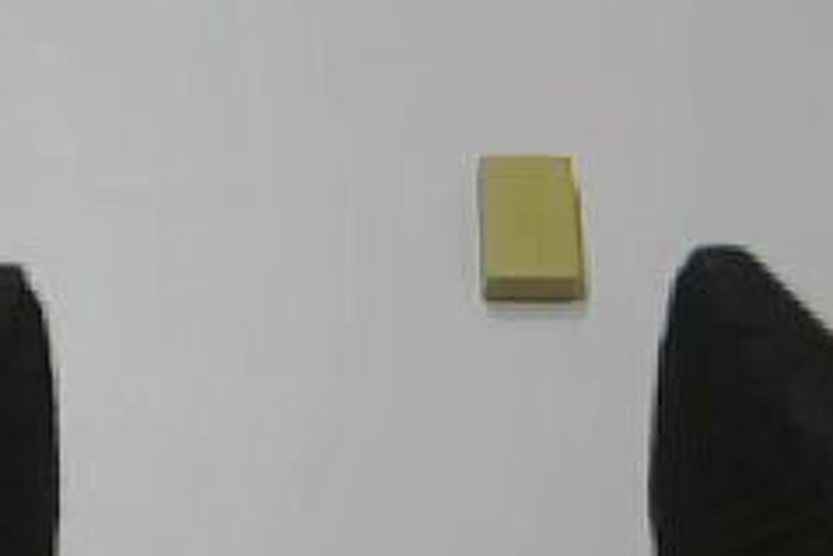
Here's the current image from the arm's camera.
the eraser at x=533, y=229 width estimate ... 2.2 cm
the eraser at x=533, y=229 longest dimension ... 3.2 cm
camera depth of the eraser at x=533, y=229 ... 37.7 cm
